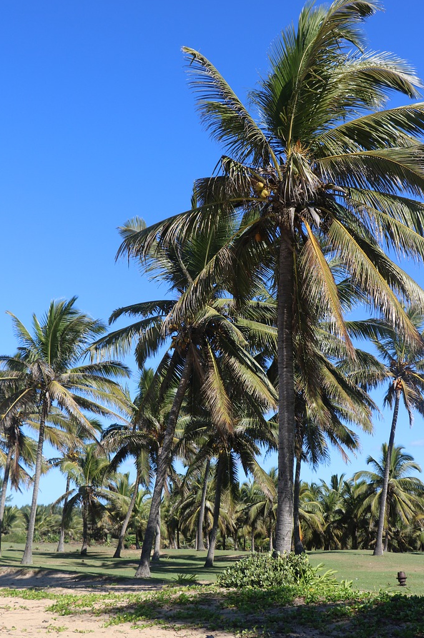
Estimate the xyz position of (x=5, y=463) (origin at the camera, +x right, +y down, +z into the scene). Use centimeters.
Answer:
(-1118, 780, 3446)

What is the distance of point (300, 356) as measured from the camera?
14.4 meters

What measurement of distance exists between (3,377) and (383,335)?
15036mm

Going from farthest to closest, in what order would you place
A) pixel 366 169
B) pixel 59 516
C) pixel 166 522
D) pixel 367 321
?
pixel 59 516, pixel 166 522, pixel 367 321, pixel 366 169

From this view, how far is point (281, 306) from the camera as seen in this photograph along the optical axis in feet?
42.4

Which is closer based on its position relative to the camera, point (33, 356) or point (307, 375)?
point (307, 375)

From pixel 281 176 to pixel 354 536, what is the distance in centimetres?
4040

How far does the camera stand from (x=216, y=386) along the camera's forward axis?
16434 mm

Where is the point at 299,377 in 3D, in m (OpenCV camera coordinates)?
(2.73, 1.82, 20.10)

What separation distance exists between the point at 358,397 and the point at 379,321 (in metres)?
3.18

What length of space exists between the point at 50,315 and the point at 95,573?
1051 centimetres

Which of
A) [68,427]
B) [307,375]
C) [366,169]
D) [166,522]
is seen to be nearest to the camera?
[366,169]

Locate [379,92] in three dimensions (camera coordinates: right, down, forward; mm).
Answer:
(3420, -4615, 13024)

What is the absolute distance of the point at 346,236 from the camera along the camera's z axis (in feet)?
39.0

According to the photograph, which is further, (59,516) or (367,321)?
(59,516)

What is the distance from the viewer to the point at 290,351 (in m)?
13.0

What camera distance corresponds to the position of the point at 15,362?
2558cm

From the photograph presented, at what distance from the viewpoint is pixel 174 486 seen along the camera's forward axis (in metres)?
36.7

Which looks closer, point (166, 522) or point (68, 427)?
point (68, 427)

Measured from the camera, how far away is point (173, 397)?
26.1 metres

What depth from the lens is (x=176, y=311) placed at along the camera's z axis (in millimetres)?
14153

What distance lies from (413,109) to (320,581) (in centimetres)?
874

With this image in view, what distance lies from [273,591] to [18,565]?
13.1 m
